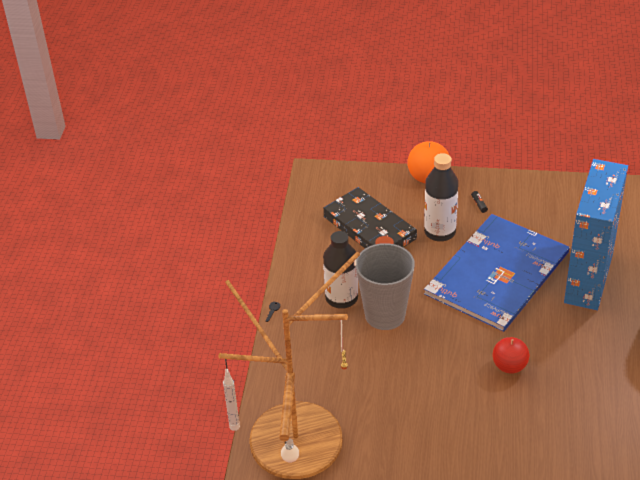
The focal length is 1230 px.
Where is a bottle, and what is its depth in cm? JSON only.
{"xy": [441, 200], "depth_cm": 219.9}
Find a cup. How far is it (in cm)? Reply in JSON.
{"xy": [385, 296], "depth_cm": 184.3}
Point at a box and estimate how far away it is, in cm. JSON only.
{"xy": [368, 219], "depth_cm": 228.1}
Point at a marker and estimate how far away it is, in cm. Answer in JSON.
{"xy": [231, 401], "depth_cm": 182.7}
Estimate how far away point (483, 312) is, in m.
2.12
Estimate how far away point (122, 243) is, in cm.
337.3
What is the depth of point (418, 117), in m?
3.73
